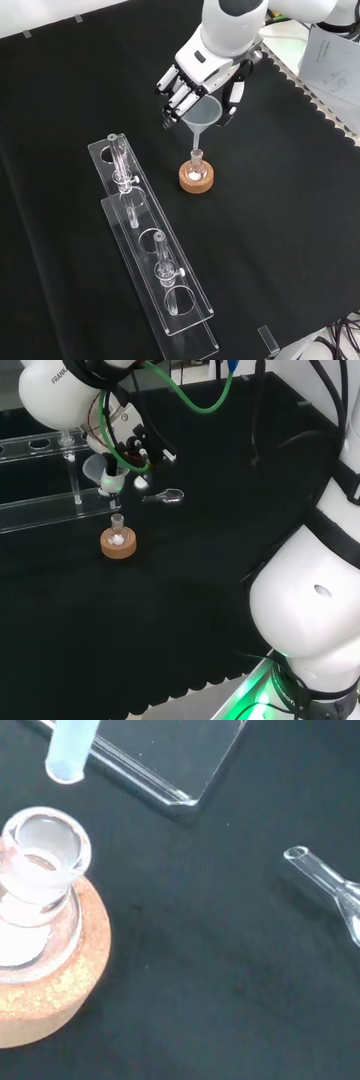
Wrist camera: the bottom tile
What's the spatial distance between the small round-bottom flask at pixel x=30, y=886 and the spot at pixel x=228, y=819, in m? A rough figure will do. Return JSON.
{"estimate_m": 0.18}
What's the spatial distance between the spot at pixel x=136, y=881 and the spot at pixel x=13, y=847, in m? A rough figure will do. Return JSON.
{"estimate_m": 0.13}
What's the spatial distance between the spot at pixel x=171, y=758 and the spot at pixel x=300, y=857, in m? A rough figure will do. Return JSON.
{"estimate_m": 0.09}
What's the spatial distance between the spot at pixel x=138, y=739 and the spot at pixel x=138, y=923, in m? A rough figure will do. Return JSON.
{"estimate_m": 0.11}
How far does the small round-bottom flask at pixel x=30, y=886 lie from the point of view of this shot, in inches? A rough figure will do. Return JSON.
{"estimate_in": 9}
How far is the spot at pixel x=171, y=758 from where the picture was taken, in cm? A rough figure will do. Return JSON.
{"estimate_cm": 39}
